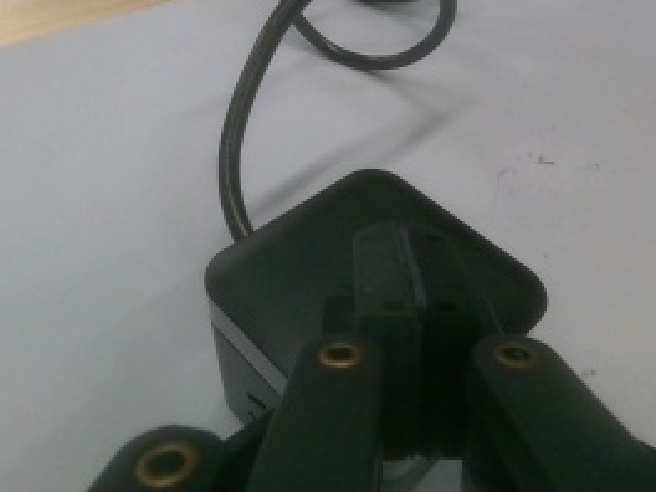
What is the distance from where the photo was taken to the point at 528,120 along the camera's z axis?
26.0 cm

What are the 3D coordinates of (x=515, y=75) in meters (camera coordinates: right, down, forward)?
(0.102, -0.092, 0.286)

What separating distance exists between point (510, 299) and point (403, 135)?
14.6cm

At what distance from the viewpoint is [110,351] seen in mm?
166

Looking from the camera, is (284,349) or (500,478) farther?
(284,349)

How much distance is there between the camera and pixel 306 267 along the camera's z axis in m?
0.119

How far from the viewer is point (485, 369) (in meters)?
0.069

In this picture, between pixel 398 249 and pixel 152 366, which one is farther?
pixel 152 366

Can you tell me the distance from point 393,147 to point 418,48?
5.3 cm

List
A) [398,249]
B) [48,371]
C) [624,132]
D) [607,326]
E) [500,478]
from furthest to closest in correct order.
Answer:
[624,132] > [607,326] > [48,371] > [398,249] > [500,478]

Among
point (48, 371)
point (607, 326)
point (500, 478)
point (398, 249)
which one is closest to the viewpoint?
point (500, 478)

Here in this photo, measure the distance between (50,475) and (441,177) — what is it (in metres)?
0.172

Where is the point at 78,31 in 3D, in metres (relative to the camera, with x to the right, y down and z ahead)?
(-0.128, -0.111, 0.279)

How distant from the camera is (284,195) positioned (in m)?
0.214

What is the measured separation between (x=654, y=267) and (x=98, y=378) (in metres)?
0.201

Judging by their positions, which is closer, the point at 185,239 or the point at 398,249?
the point at 398,249

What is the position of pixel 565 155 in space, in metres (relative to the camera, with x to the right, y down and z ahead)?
(0.110, -0.042, 0.245)

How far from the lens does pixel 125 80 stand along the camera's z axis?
25.4cm

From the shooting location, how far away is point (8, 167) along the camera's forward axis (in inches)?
8.37

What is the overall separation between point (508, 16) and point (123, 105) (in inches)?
9.34

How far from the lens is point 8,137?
0.733 ft

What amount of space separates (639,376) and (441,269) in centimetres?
12.2

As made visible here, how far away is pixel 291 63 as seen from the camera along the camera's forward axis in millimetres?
275
